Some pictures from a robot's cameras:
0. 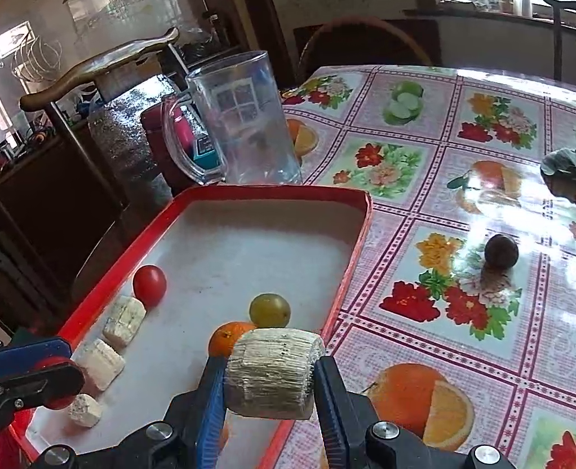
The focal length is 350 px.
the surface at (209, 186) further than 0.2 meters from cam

yes

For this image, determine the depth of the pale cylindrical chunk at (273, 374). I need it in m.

~0.101 meters

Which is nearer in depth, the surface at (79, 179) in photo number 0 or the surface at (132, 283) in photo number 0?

the surface at (132, 283) in photo number 0

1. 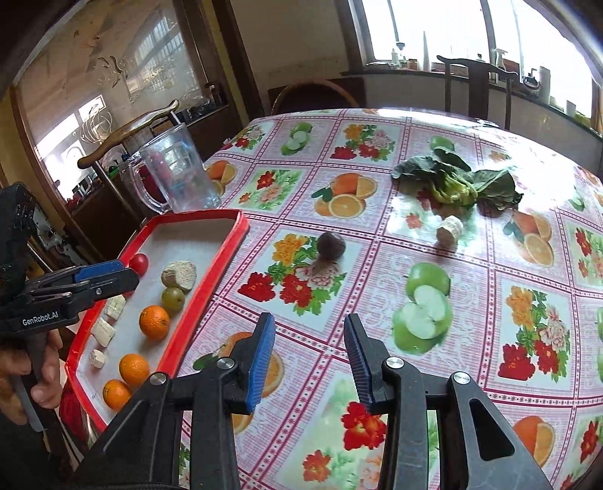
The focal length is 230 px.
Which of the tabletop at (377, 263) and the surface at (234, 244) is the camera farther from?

the surface at (234, 244)

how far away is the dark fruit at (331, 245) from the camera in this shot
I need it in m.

~0.215 meters

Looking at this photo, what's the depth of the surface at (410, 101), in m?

~1.073 meters

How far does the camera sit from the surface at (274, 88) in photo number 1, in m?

~1.455 meters

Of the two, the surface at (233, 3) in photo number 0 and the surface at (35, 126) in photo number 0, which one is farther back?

the surface at (233, 3) in photo number 0

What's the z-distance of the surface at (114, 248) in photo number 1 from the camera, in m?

~0.923 meters

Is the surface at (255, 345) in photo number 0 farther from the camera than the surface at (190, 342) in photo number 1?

no

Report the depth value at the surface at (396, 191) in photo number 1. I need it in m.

~0.268 meters

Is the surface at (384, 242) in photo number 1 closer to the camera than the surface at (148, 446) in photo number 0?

no

